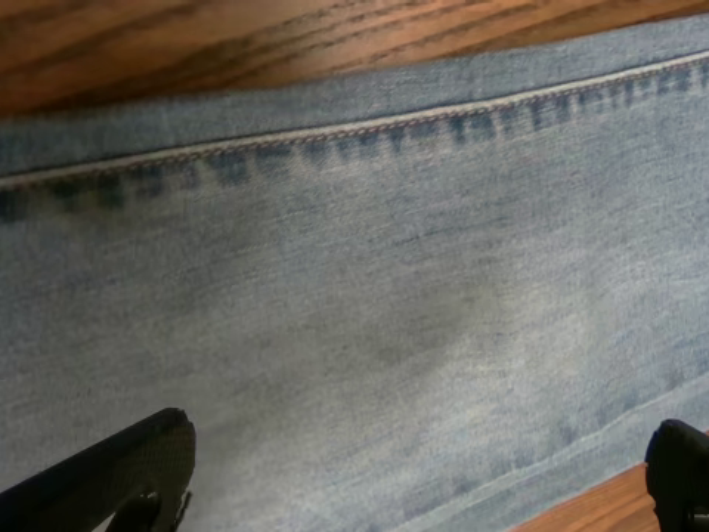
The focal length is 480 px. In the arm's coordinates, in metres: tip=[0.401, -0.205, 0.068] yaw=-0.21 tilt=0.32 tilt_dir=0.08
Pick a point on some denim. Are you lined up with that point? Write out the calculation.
Denim: at (423, 297)
Going straight down, the gripper lands at: (354, 292)
Offset right in the picture ≈ 0.024 m
Offset up in the picture ≈ -0.005 m
Picture right, in the arm's axes = (cos(yaw), sin(yaw)) = (cos(-0.21), sin(-0.21)) = (0.978, -0.208)
Picture up, in the arm's axes = (-sin(yaw), cos(yaw)) = (0.208, 0.978)
Move = offset right × picture right + offset up × picture up = 0.024 × (0.978, -0.208) + (-0.005) × (0.208, 0.978) = (0.022, -0.010) m
New position = tip + move = (0.401, -0.205) + (0.022, -0.010) = (0.423, -0.215) m
Length of the move = √(0.022² + (-0.010)²) = 0.024 m
Lined up (within 0.02 m)? 0.024 ≥ 0.02, so no
